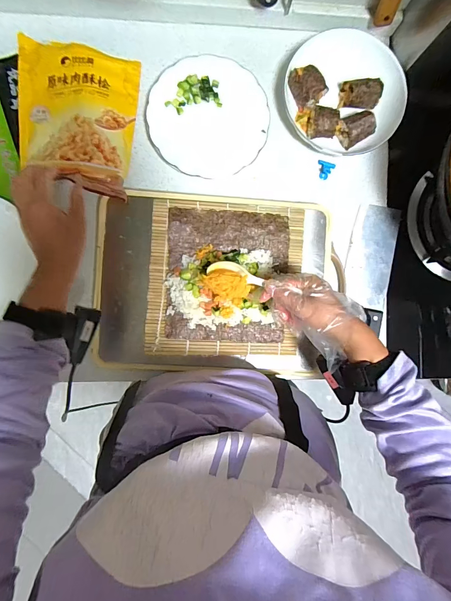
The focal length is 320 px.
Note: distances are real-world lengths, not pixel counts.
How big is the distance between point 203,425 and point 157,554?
156mm

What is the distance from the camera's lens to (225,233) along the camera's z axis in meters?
0.51

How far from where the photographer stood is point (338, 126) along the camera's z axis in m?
0.51

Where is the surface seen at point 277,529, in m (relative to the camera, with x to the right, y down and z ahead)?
(0.038, 0.167, 0.236)

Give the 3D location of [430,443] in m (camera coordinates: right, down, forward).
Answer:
(0.213, 0.149, 0.337)

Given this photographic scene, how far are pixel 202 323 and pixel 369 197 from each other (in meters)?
0.35

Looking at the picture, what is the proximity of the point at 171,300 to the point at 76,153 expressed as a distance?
0.830 feet

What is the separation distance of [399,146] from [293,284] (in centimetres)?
34.5

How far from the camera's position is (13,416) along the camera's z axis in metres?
0.31

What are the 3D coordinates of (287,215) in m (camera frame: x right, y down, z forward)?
(0.099, -0.136, 0.516)

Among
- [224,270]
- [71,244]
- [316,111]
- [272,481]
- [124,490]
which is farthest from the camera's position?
[316,111]

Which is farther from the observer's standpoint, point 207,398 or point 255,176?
point 255,176

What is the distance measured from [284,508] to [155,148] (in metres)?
0.51

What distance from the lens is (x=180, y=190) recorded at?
1.747 feet

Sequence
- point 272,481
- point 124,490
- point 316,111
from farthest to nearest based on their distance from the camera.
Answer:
point 316,111, point 272,481, point 124,490

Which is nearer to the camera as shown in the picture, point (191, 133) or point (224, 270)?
point (224, 270)

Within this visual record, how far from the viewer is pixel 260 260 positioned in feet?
1.64

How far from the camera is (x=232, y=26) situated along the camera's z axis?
529mm

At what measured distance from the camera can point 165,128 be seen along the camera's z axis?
1.711 ft

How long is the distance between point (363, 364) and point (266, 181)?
1.070 feet

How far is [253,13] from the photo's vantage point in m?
0.52

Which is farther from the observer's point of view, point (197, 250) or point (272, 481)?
point (197, 250)

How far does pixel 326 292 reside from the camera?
15.95 inches
